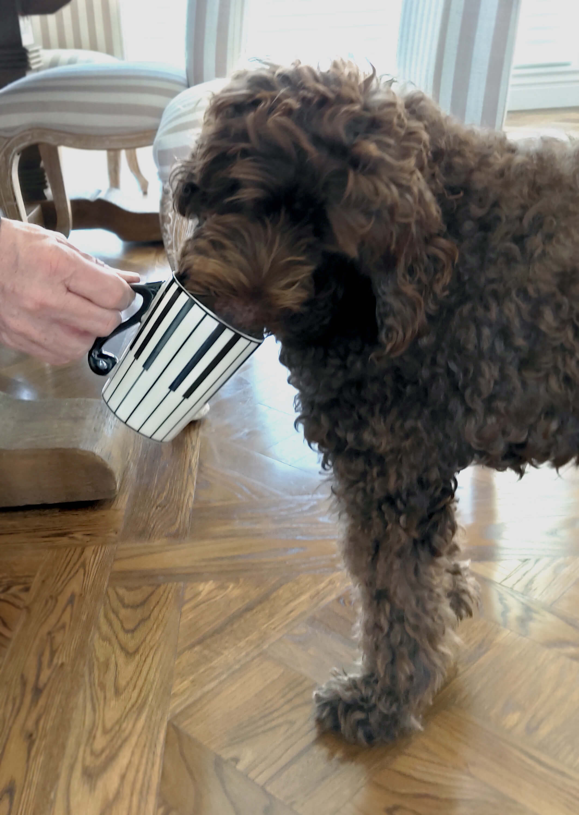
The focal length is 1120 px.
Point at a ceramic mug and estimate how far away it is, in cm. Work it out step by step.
Pixel: (168, 360)
Edges: (121, 420), (207, 308)
Apparent span = √((207 − 121)² + (420 − 308)²) = 141 px
Actual span ≈ 11.0 cm
Distance = focal length × actual span ÷ apparent span = 1120 × 11.0 ÷ 141 = 87.4 cm
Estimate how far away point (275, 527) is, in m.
1.192
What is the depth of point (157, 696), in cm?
97.8
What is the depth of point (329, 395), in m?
0.882
